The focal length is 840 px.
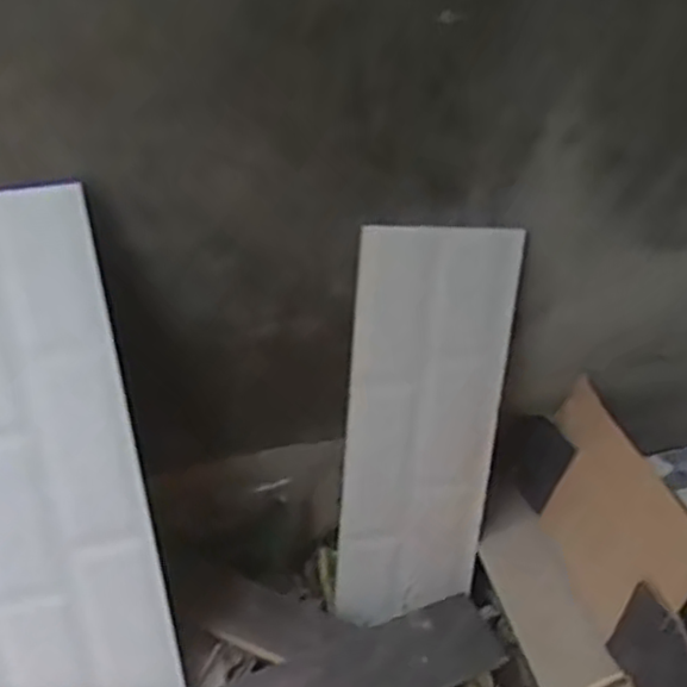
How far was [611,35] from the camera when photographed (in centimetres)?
61.0

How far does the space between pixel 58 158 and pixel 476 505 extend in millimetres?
458

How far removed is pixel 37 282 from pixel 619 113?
1.436 ft

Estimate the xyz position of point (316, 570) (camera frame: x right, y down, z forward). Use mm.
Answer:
(-28, 234, 839)

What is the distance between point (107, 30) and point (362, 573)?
19.60 inches

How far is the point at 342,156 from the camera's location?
24.40 inches

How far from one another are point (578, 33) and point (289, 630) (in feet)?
1.705

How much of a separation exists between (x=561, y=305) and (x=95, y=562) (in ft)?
1.451

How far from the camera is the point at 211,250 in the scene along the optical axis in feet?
2.107

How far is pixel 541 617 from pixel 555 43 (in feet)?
1.534

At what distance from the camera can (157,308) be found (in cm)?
65.0

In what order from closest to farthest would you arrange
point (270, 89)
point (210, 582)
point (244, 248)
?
1. point (270, 89)
2. point (244, 248)
3. point (210, 582)

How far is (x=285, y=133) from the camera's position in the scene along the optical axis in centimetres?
60.4

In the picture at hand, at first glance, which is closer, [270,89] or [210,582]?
[270,89]

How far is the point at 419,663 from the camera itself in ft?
2.270

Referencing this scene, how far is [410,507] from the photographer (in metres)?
0.766

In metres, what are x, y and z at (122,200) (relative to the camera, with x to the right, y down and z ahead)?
(-0.154, -0.097, 0.611)

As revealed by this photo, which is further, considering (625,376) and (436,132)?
(625,376)

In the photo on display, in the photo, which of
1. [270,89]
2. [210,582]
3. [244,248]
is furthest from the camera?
[210,582]

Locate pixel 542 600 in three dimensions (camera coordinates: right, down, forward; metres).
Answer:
(0.180, 0.234, 0.733)

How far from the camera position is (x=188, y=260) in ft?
2.106

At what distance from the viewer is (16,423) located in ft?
1.954

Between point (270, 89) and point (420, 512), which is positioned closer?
point (270, 89)
